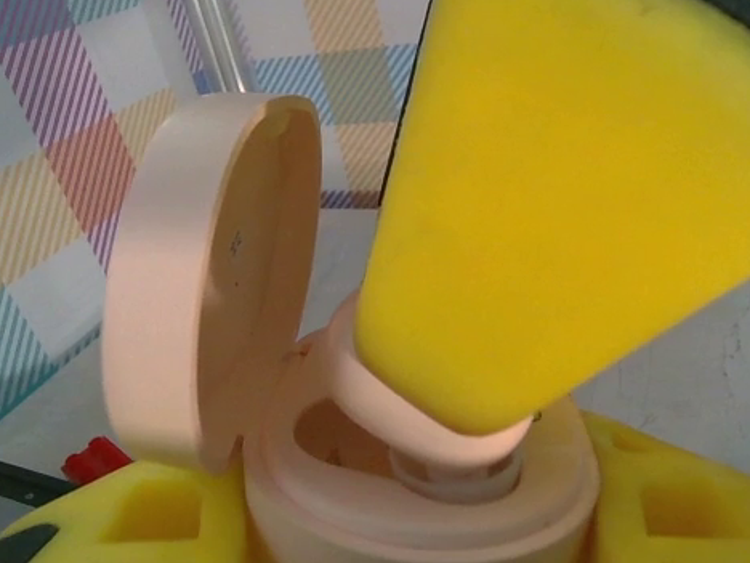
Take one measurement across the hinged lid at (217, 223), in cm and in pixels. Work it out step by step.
Actual size ≈ 3.4 cm
Endpoints: (177, 463), (239, 95)
Size in pixels = sqrt((239 - 177)^2 + (463 - 95)^2) = 373 px
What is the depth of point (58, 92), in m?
0.574
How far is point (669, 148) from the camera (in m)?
0.040
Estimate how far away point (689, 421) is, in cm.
37.5
